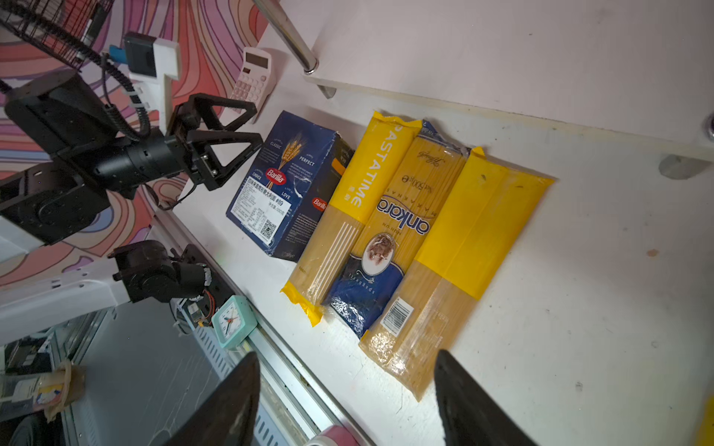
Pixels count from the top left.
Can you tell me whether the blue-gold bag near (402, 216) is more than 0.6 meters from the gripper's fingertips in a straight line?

No

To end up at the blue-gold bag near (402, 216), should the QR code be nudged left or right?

right

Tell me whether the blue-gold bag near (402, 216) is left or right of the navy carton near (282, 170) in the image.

right

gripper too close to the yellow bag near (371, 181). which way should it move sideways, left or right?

left

